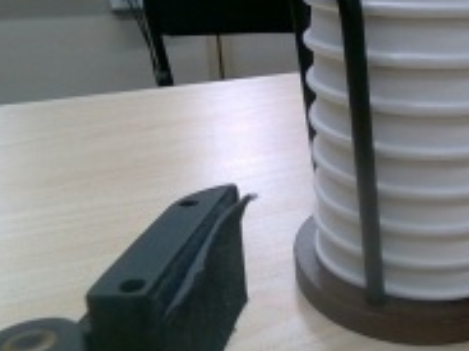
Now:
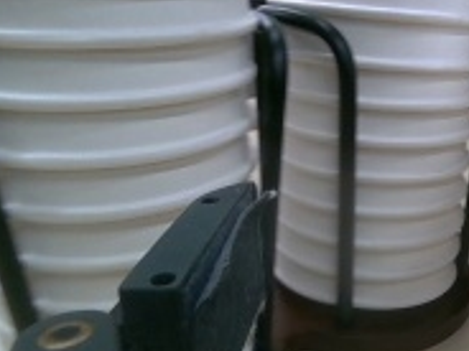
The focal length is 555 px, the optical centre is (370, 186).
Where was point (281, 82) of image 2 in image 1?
out of view
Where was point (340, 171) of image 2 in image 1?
out of view
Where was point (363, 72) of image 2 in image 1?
out of view
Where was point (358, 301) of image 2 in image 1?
out of view
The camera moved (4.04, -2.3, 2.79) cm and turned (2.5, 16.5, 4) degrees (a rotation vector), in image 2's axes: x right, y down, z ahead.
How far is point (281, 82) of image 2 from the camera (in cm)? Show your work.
Same point in image 1: out of view, so can't triangulate
Depth by eye: about 16.5 cm
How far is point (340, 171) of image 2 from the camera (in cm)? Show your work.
Same point in image 1: out of view, so can't triangulate
Depth by eye: about 19.7 cm
